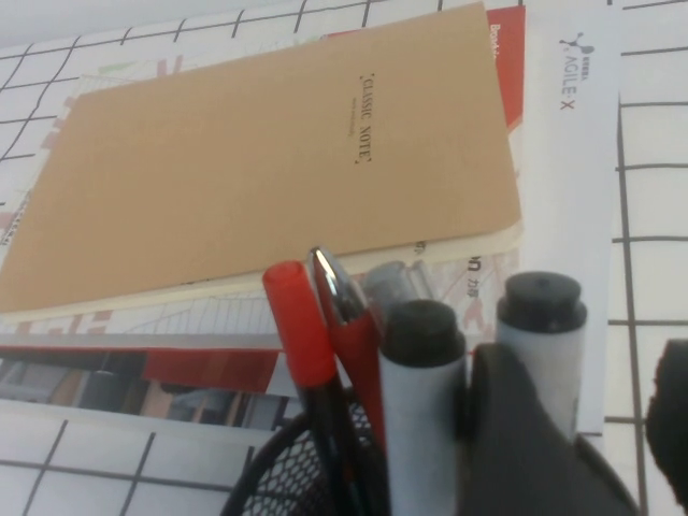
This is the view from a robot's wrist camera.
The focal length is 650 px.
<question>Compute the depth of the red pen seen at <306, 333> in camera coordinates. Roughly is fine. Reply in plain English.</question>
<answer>It's about 13 centimetres away.</answer>
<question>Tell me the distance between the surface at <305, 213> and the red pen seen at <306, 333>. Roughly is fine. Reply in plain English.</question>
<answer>It's about 11 centimetres.</answer>
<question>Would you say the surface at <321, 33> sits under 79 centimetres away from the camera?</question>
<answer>Yep</answer>
